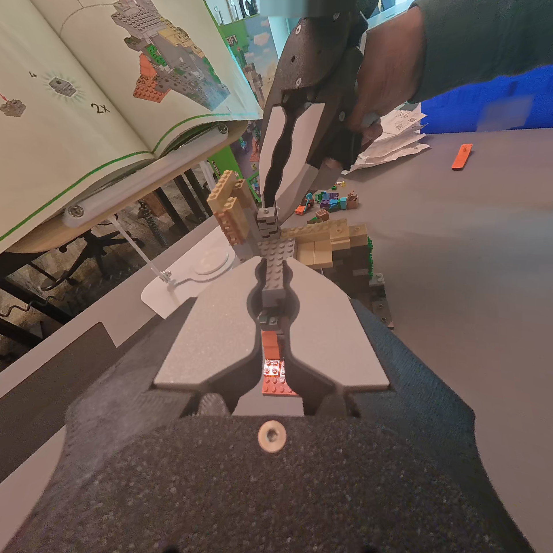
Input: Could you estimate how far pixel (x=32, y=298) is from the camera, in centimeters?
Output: 142.1 centimeters.
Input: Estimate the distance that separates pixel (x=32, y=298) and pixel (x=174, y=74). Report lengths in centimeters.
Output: 185.2 centimeters.
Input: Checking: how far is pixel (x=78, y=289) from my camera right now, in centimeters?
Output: 191.2 centimeters.
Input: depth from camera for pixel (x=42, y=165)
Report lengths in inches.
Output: 7.9 inches.
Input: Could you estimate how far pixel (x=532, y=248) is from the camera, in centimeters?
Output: 24.8 centimeters.
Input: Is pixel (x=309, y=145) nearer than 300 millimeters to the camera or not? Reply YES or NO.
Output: YES.
